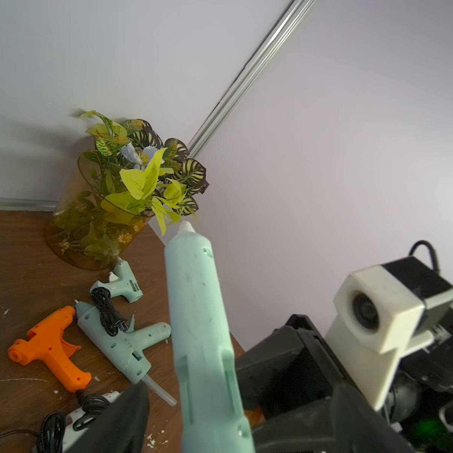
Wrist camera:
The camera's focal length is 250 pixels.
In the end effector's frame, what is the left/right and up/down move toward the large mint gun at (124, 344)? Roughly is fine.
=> Left 0.19 metres; down 0.24 metres.
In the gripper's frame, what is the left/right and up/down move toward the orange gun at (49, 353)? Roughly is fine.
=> Left 0.26 metres; down 0.20 metres.
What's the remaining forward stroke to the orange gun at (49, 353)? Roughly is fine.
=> 0.19 metres.
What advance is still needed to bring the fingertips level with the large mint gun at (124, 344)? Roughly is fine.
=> 0.25 metres.
